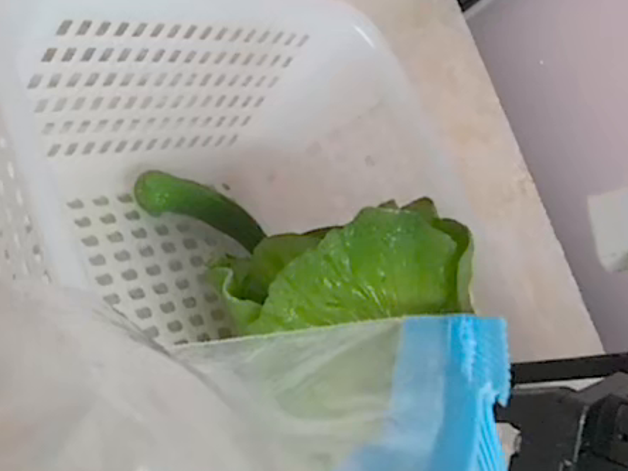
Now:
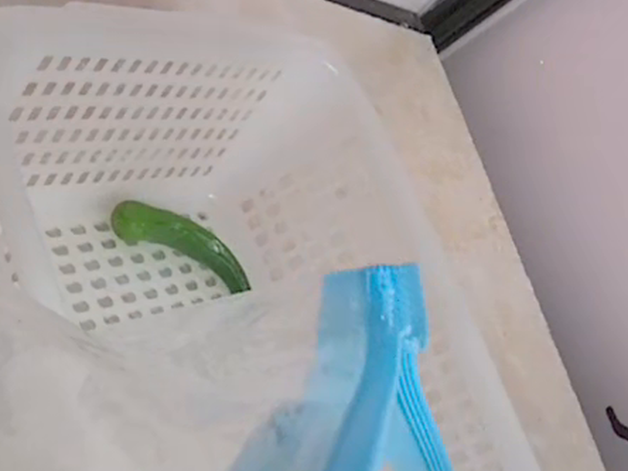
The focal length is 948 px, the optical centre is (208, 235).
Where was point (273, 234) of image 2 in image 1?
[299, 204]
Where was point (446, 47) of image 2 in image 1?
[471, 6]
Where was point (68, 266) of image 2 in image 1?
[91, 238]
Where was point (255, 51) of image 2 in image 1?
[280, 15]
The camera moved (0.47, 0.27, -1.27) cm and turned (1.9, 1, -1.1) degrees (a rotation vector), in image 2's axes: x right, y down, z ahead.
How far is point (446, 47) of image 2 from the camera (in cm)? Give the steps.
In image 1: (471, 6)
Lens distortion: small, but non-square pixels can throw off triangulation
Depth by eye ≈ 94.0 cm
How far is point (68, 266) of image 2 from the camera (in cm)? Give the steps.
In image 1: (91, 238)
Lens distortion: small
With the camera's turn undone = (91, 238) rotated by (-1.9, -1, 1.1) degrees = (74, 267)
Shift in x = 74 - 68 = 6 px, too small to triangulate
Depth by eye ≈ 46.7 cm
